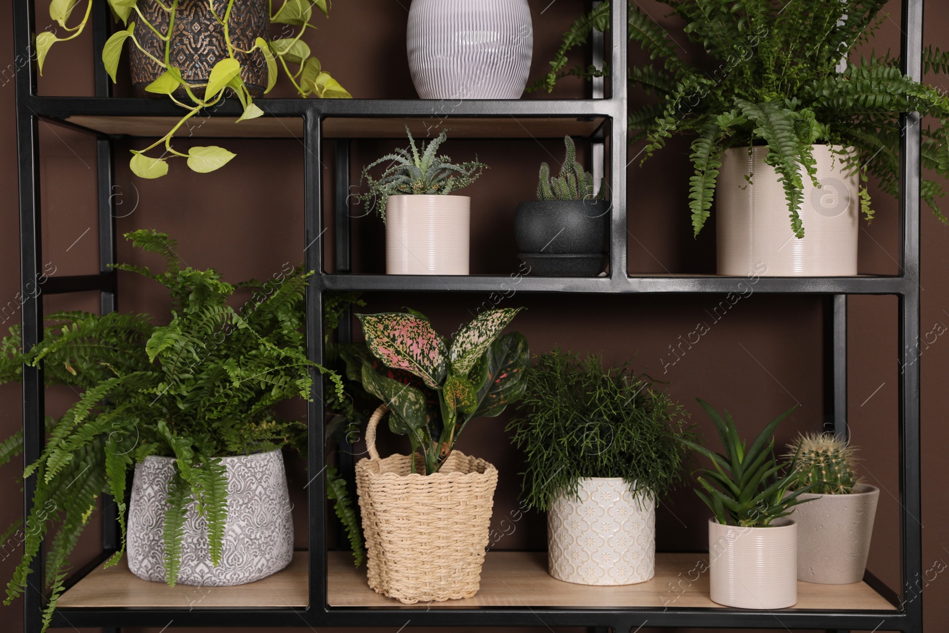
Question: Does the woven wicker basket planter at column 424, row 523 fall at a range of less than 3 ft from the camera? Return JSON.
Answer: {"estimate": false}

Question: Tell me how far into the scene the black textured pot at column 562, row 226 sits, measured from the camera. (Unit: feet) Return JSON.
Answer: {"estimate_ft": 4}

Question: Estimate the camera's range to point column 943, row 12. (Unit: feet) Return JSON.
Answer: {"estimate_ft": 5}

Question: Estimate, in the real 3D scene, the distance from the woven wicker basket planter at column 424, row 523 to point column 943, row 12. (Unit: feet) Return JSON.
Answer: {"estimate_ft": 3}

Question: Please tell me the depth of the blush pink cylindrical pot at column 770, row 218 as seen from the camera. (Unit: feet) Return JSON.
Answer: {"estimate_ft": 4}

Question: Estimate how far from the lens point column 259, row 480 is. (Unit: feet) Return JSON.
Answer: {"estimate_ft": 4}

